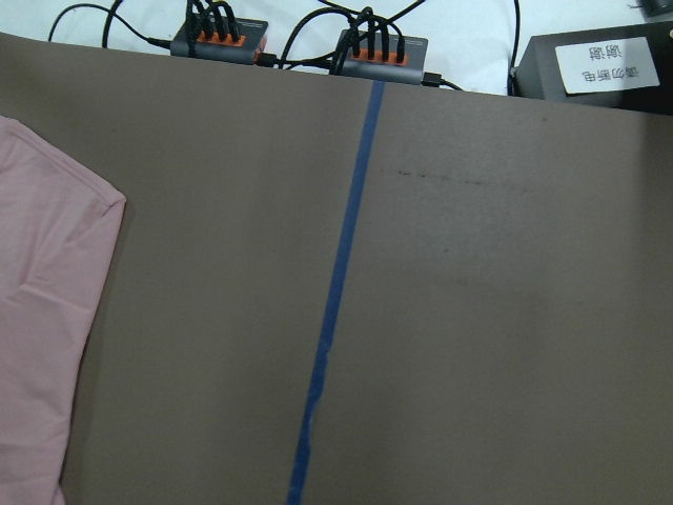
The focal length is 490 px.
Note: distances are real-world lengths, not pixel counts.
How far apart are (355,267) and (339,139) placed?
0.108 metres

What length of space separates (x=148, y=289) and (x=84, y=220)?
8.4 centimetres

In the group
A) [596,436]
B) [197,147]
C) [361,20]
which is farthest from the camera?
[361,20]

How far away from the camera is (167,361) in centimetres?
36.4

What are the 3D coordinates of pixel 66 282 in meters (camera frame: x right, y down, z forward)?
(-0.216, 0.025, 0.387)

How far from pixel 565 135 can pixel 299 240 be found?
0.732ft

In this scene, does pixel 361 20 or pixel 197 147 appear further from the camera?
pixel 361 20

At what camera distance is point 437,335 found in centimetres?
35.1

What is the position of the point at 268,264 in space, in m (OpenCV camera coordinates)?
(-0.053, 0.011, 0.375)

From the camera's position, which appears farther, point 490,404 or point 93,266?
point 93,266

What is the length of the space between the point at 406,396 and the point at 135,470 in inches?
7.90

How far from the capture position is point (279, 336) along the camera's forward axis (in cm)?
36.1

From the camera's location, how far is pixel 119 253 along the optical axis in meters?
0.390

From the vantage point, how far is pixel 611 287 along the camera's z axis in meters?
0.348

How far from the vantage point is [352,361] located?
0.352 m

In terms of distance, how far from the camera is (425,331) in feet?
1.155

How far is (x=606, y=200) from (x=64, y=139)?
17.51 inches

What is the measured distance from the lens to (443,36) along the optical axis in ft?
1.714

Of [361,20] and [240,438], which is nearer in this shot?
[240,438]

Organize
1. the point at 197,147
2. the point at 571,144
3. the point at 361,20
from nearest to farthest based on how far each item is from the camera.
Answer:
the point at 571,144 → the point at 197,147 → the point at 361,20

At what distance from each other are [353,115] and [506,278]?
0.177m

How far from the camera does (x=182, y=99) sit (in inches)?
16.47

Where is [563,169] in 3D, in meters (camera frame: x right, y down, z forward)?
(0.173, -0.062, 0.373)
